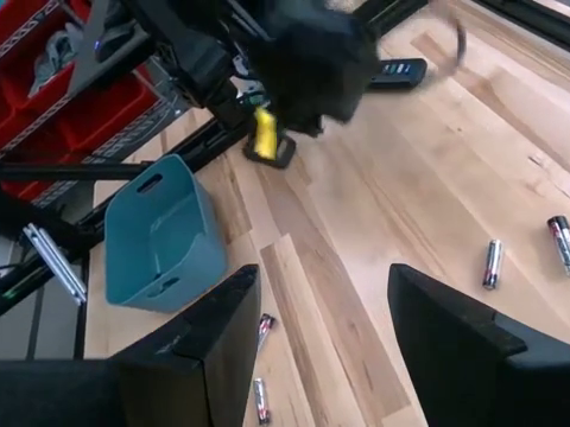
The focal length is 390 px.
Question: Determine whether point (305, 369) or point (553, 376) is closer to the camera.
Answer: point (553, 376)

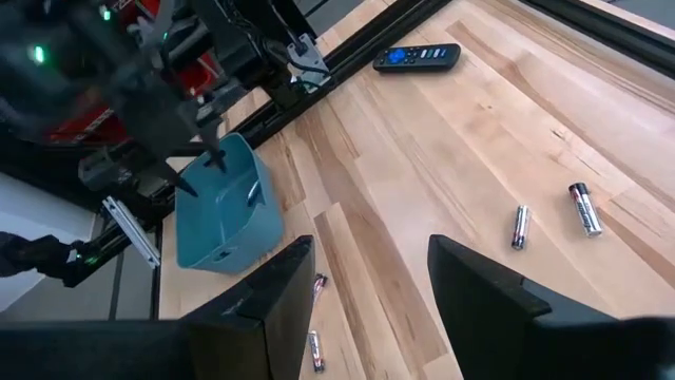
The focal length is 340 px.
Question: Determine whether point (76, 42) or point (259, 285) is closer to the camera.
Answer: point (259, 285)

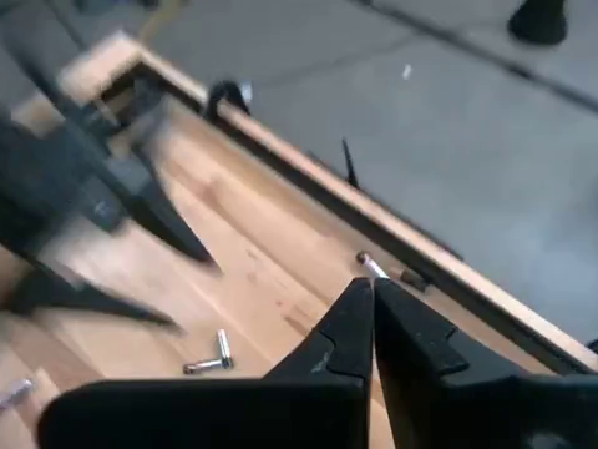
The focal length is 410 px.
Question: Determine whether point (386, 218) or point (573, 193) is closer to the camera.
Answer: point (386, 218)

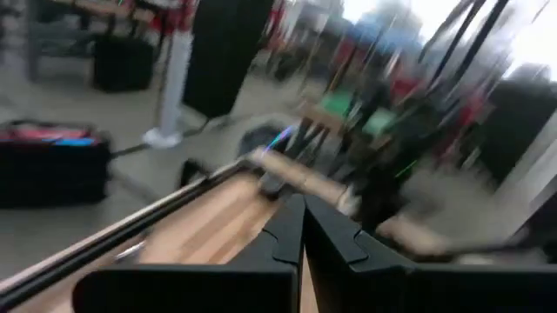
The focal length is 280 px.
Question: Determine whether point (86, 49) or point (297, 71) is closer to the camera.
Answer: point (86, 49)

